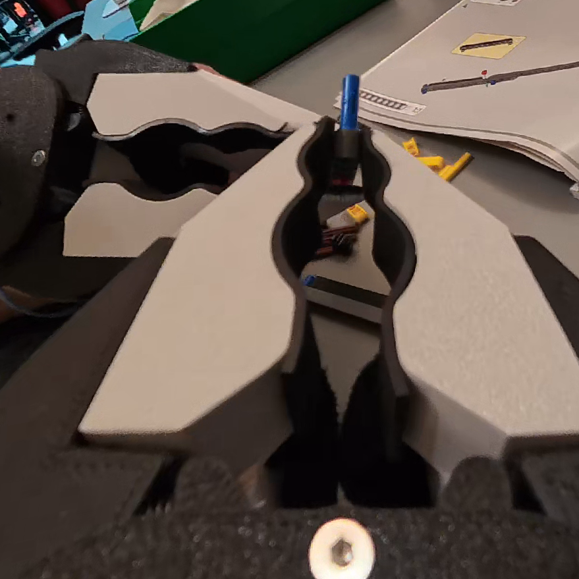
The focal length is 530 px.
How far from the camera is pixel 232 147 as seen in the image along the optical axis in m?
0.18

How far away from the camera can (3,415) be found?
0.07m

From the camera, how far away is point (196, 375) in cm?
7.6

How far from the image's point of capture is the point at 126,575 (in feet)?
0.18

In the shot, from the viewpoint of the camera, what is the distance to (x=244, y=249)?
0.09 m

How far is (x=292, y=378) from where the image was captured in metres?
0.07

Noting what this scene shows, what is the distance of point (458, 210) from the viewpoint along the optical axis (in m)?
0.10

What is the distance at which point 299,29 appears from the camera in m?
0.53
